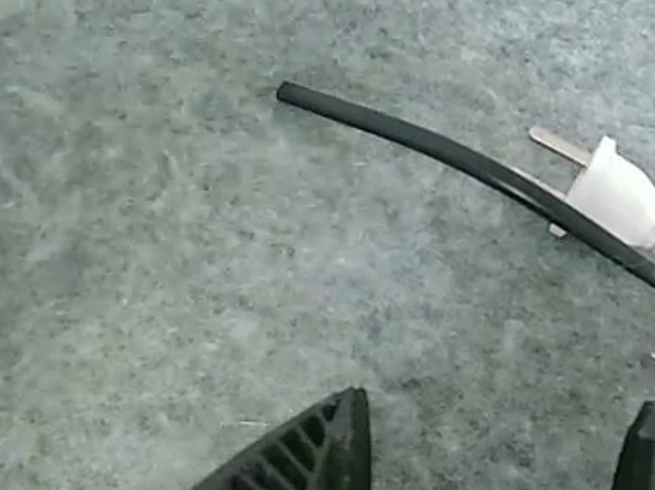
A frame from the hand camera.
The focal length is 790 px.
Operator: how far away is the grey felt-like table covering at (90, 130) from the camera in this shot
Measure in inches. No need to be exact. Leave out the unit.
Robot: 8
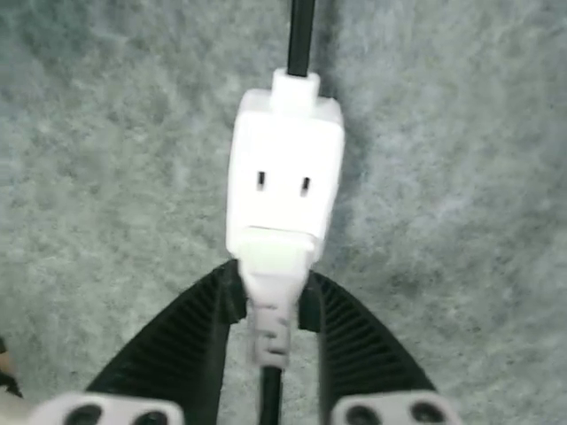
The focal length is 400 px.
Operator: how far away is the white two-prong plug at (273, 260) from the camera in this shot
Measure in inches. No need to be exact. Leave out the unit.
Robot: 4
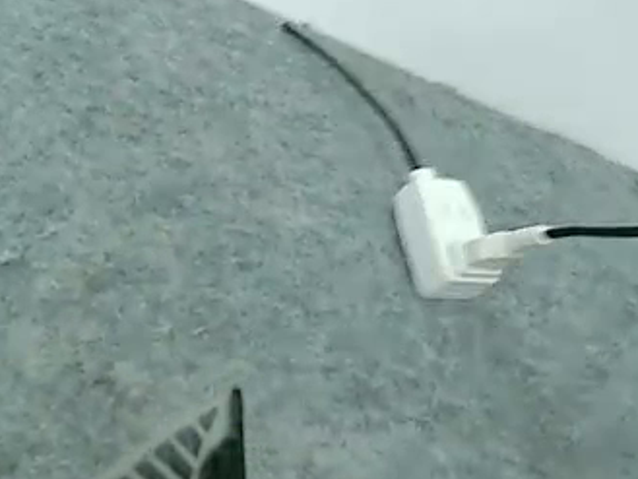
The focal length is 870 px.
Operator: how far away is pixel (256, 189) from the camera in this shot
Measure in inches. No need to be exact. Leave out the unit.
Robot: 14
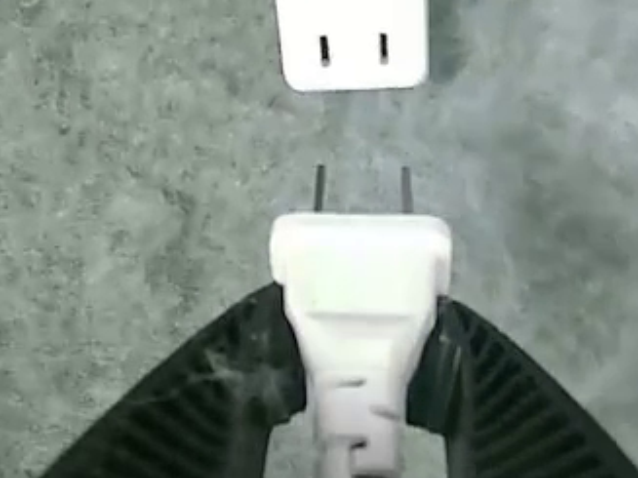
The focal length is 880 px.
Operator: how far away is the white two-prong plug at (361, 270) from the camera in this shot
Measure in inches. No need to be exact. Leave out the unit.
Robot: 5
